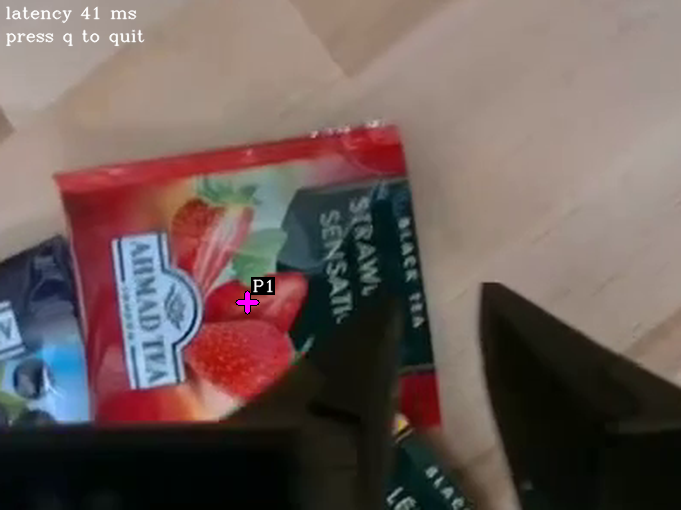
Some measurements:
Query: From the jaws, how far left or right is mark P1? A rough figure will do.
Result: 0.04 metres to the left
